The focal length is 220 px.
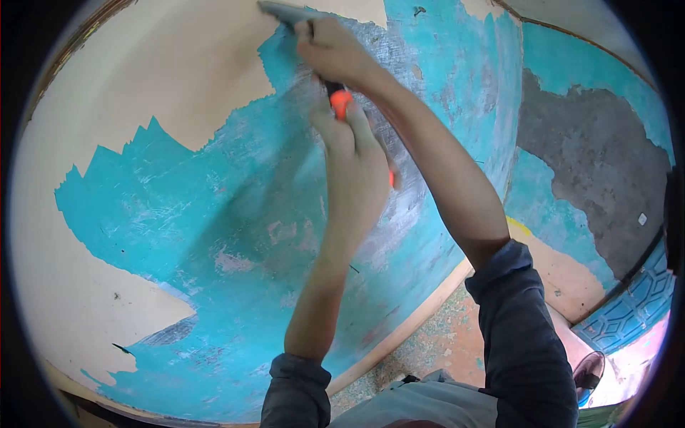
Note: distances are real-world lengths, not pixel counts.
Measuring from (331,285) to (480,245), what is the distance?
18.1 cm

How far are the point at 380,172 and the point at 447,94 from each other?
0.536 meters

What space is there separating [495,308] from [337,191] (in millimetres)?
214

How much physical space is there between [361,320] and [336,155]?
33.97 inches

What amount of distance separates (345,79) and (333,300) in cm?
24.0

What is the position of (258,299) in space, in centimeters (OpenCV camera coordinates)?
(-20.8, 18.5, 46.5)

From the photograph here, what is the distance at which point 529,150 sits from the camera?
1.156 metres

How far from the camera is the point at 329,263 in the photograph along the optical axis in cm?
21.7

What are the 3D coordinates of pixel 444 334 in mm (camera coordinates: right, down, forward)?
(998, 1153, 1862)

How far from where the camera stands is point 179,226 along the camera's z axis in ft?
0.908

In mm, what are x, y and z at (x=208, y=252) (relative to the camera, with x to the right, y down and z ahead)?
(-243, 55, 328)

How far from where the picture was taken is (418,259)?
969mm

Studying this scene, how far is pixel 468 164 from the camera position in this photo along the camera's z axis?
193 mm

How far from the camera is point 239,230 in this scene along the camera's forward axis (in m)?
0.359

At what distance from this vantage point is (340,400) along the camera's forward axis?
154.2 centimetres

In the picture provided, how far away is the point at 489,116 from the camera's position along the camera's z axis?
0.739 meters

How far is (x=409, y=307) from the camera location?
131.3 centimetres

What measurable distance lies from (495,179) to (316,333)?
1491 millimetres
